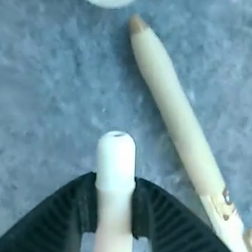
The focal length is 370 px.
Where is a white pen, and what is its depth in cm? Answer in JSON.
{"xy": [114, 157], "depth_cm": 11.7}
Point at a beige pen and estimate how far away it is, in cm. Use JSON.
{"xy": [188, 140], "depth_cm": 13.2}
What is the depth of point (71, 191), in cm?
11.5
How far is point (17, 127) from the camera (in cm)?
13.4
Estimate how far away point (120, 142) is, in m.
0.117
